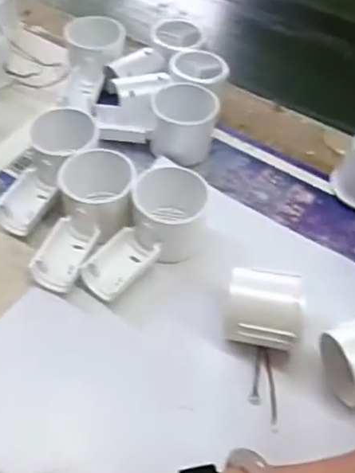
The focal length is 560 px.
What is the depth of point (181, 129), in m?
0.486
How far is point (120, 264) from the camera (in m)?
0.415
